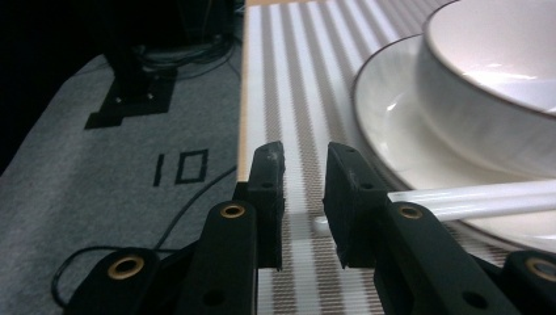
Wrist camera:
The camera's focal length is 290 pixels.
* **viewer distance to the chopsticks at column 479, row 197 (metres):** 0.12
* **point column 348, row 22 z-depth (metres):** 0.31
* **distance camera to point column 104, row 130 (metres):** 1.16
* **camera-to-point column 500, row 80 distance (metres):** 0.17
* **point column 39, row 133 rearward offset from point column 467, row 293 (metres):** 1.14
